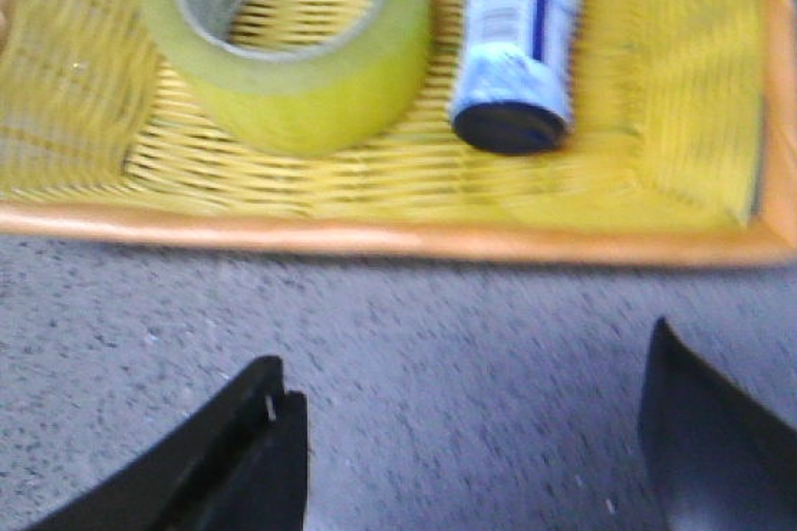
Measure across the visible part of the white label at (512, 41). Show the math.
True size ≈ 4.1 cm
Opposite edges: (464, 38), (569, 45)
Size in the image = √((569 - 464)² + (45 - 38)²) = 105 px
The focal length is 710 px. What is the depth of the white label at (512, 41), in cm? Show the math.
Distance from the camera = focal length · true size / size in the image = 710 · 4.1 / 105 = 27.7 cm
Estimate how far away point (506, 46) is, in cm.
26.4
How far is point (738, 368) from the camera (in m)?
0.274
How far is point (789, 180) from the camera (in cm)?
23.4
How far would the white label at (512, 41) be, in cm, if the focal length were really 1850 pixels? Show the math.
Distance from the camera = focal length · true size / size in the image = 1850 · 4.1 / 105 = 72.2 cm
